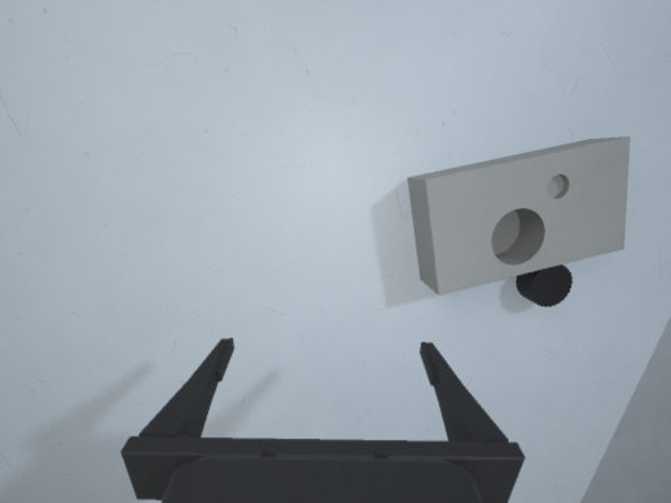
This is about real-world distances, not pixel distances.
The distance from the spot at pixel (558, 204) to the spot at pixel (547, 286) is 6.5 cm.
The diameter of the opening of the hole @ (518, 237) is 3.8 cm.
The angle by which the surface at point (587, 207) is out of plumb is 90°.
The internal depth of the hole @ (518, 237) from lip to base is 2.5 cm.
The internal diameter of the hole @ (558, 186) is 1.5 cm.
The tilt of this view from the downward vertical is 17°.
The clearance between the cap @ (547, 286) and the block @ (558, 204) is 0.5 cm.
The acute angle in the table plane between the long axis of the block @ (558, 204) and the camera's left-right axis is 11°.
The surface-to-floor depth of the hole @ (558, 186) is 0.5 cm.
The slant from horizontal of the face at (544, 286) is 0°.
